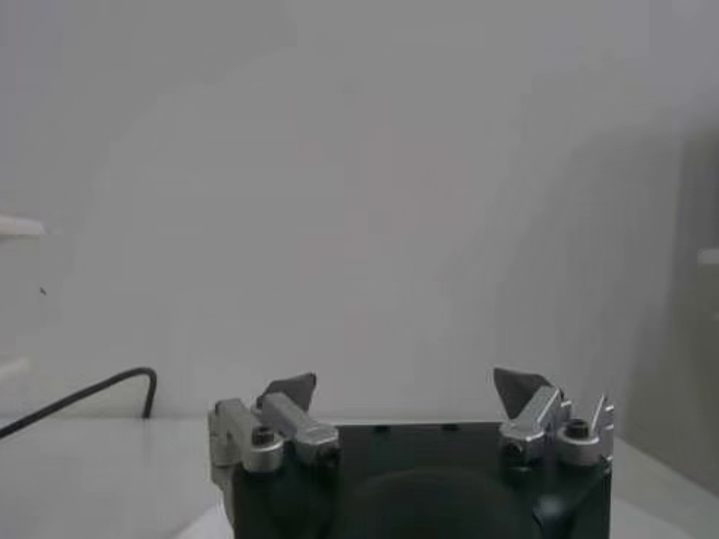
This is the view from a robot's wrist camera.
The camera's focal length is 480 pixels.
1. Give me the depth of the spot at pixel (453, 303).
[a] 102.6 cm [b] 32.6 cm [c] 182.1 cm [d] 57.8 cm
d
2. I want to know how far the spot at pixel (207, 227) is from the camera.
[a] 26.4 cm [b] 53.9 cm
b
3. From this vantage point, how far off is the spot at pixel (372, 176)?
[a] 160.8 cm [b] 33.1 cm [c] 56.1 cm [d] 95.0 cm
c
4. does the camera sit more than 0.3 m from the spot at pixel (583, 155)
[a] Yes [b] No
a
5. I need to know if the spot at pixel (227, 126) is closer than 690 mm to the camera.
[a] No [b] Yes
b
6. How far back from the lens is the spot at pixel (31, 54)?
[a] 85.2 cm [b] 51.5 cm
b
